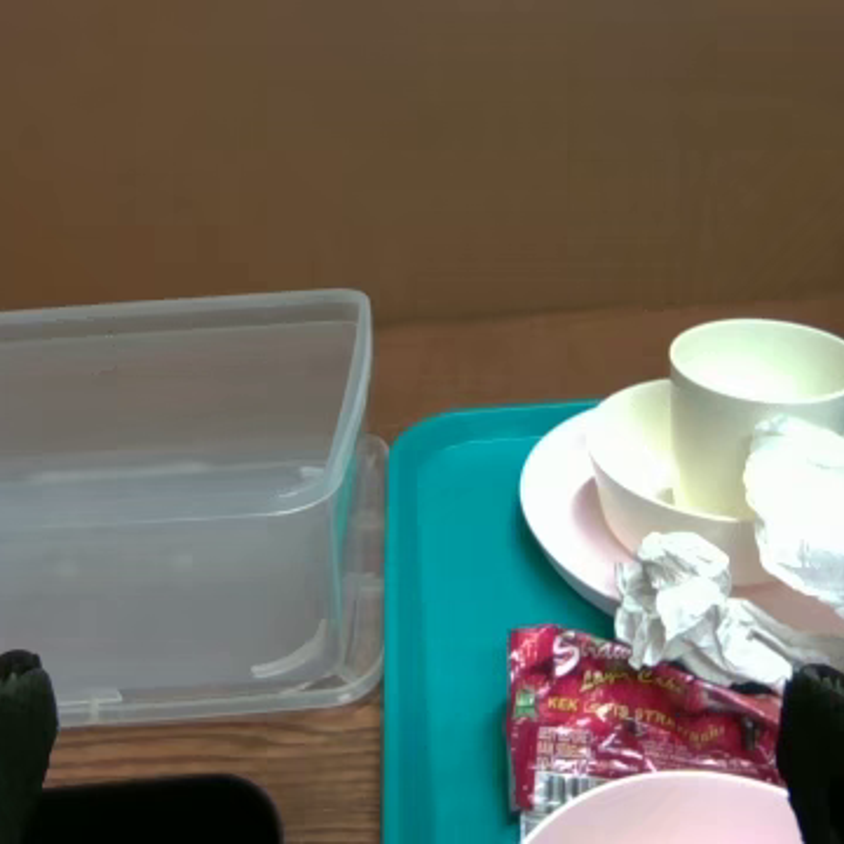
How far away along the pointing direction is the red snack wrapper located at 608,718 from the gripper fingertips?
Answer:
The along-axis distance from the fingertips to the red snack wrapper located at 608,718 works out to 108 millimetres.
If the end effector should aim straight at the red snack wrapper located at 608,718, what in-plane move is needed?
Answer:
For a straight-on approach to the red snack wrapper located at 608,718, shift the end effector 62 millimetres to the right and 122 millimetres down.
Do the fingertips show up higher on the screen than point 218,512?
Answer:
No.
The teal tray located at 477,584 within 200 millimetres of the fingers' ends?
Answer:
No
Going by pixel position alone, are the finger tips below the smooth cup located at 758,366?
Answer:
Yes.
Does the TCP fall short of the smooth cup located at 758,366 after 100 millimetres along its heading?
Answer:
Yes
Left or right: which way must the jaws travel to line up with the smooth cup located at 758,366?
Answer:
To center on the smooth cup located at 758,366, the arm must translate right.
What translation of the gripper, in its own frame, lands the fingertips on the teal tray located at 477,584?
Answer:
The hand-frame displacement from the fingertips to the teal tray located at 477,584 is 26 millimetres to the right, 144 millimetres down and 207 millimetres forward.
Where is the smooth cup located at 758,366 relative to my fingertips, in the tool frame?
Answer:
The hand-frame displacement from the fingertips to the smooth cup located at 758,366 is 150 millimetres to the right, 53 millimetres down and 242 millimetres forward.
